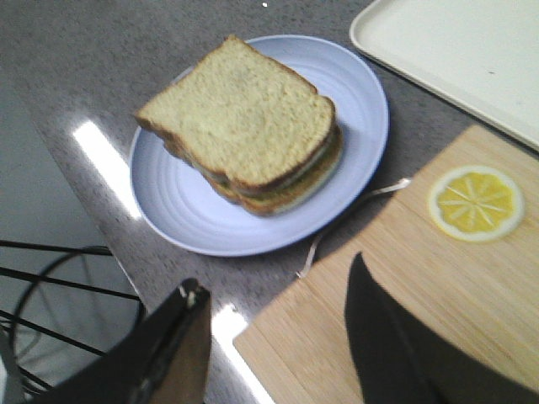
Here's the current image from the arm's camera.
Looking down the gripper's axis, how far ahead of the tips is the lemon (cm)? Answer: Looking down the gripper's axis, the fingertips are behind the lemon by 16.1 cm.
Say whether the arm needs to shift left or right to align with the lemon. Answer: Relative to my fingers, the lemon is on my right.
